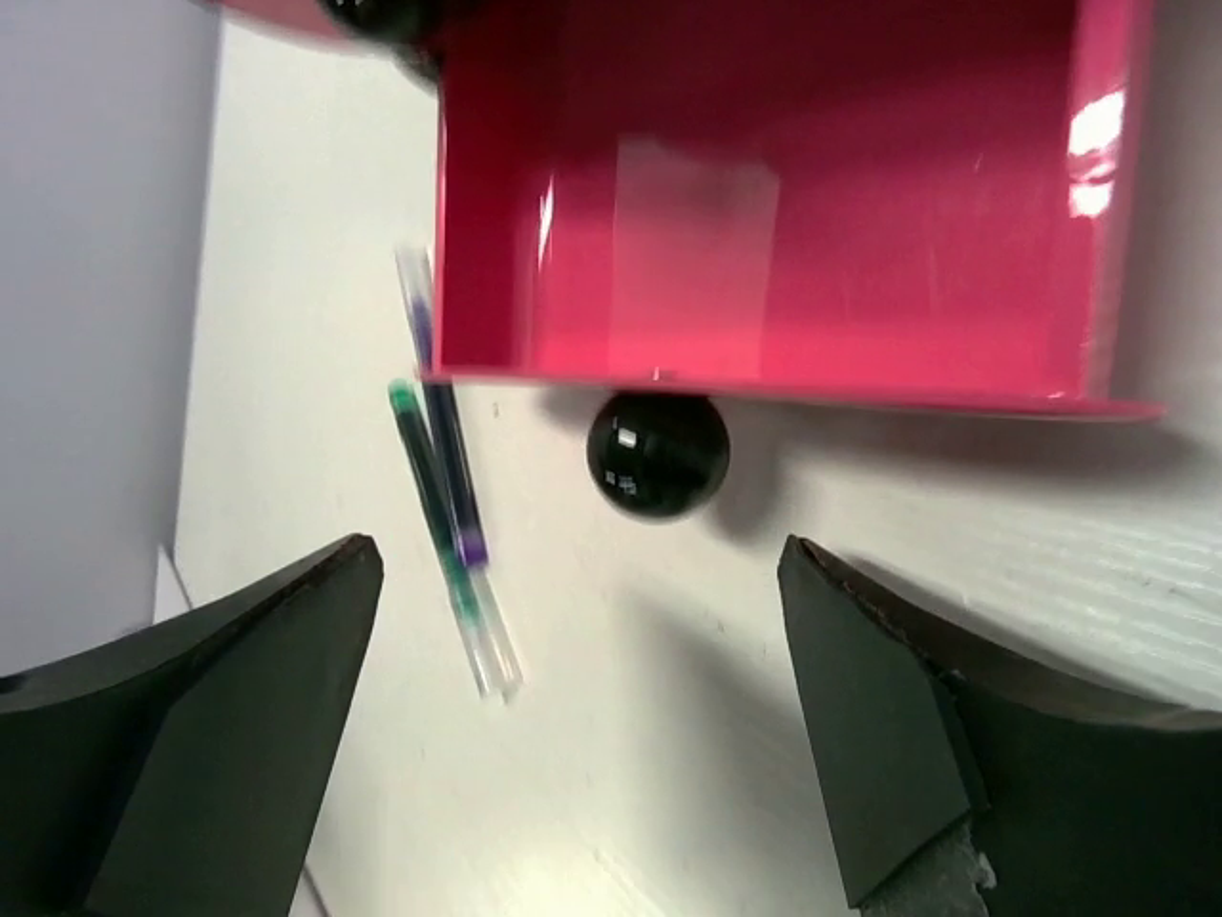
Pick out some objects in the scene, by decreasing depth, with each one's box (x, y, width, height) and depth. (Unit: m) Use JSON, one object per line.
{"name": "purple pen", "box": [395, 250, 94, 319], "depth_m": 0.326}
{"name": "green pen", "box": [390, 380, 131, 319], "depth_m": 0.266}
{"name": "black ball", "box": [586, 394, 143, 126], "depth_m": 0.152}
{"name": "pink box", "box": [433, 0, 726, 418], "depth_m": 0.137}

